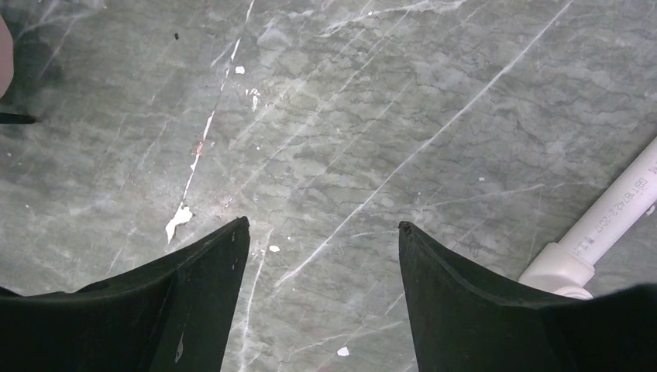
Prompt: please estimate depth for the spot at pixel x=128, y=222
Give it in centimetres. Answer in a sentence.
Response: The depth is 27.9 cm.

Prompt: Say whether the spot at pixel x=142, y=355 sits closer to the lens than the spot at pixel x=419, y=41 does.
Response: Yes.

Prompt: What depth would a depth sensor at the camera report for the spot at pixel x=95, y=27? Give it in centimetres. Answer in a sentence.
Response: I'd estimate 25.7 cm.

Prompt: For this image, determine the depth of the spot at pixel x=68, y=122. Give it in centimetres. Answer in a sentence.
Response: The depth is 27.0 cm.

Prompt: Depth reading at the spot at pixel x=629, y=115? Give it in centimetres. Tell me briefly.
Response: Maybe 24.3 cm.

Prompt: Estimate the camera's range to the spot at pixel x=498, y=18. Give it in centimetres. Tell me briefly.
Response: 23.9 cm.

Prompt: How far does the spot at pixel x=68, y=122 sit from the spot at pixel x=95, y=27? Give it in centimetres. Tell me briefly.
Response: Roughly 7.8 cm in a straight line.

